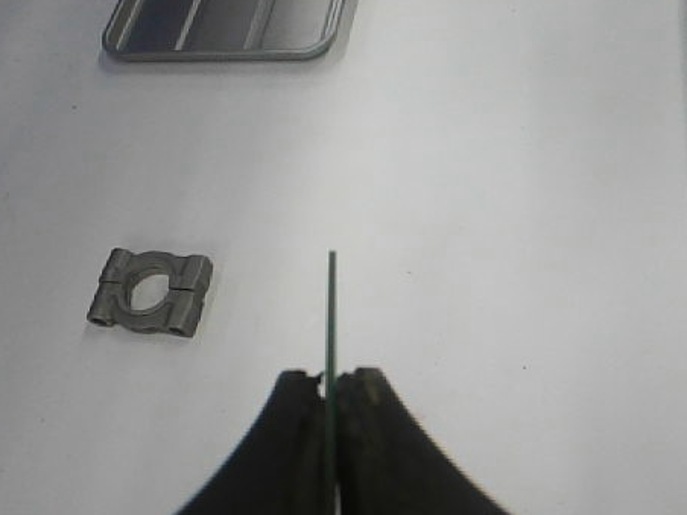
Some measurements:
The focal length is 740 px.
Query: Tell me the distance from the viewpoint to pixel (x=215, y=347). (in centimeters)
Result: 33.8 cm
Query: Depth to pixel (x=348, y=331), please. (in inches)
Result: 13.0 in
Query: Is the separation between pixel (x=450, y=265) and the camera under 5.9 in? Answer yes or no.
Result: no
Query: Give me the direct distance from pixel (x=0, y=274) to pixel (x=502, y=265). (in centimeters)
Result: 25.3 cm
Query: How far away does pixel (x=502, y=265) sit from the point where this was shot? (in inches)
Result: 13.0 in
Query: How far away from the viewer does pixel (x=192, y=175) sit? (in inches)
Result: 15.5 in
